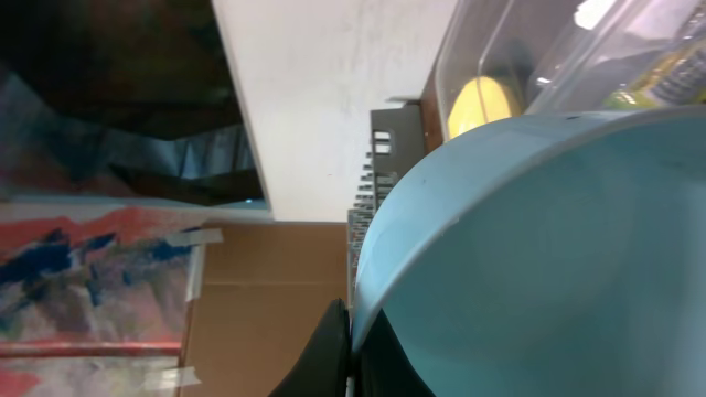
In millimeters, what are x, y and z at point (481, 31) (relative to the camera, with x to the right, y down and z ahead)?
(161, -203, 436)

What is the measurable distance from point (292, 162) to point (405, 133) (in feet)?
1.202

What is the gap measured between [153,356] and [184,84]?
0.837 metres

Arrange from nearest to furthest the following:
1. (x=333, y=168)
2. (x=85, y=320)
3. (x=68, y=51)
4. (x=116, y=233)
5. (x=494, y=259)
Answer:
(x=494, y=259), (x=68, y=51), (x=333, y=168), (x=85, y=320), (x=116, y=233)

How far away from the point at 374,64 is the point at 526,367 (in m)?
0.582

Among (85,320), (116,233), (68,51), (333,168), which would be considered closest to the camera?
(68,51)

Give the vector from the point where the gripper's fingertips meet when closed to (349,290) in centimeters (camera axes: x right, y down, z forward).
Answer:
(-0.2, 26.1, 103.6)

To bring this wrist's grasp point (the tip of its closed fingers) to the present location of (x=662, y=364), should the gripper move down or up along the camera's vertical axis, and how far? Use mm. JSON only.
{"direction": "down", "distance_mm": 25}

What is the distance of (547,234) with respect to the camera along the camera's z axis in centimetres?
13.2

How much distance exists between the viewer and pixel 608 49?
0.751 feet

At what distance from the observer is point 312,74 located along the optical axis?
662mm

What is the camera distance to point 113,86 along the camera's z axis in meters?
0.795

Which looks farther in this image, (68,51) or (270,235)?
(270,235)

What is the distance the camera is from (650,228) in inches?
4.84

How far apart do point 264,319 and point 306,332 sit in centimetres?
14.1

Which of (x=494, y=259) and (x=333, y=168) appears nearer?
(x=494, y=259)

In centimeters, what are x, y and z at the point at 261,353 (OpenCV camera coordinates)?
(-27.1, 48.4, 110.2)

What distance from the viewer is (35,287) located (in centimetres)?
113.0

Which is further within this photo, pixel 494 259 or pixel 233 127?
pixel 233 127

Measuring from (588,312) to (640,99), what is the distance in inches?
4.39

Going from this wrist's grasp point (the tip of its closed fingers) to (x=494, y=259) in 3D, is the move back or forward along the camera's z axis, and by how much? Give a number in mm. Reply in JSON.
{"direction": "forward", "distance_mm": 41}

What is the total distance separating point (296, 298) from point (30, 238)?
0.912 meters

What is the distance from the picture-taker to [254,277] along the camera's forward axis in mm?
1198

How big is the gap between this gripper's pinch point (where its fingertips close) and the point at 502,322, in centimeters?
8.2

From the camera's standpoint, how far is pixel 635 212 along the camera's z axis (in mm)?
122

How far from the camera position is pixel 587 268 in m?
0.137

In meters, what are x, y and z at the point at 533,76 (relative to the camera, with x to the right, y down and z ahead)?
(0.165, -0.108, 0.320)
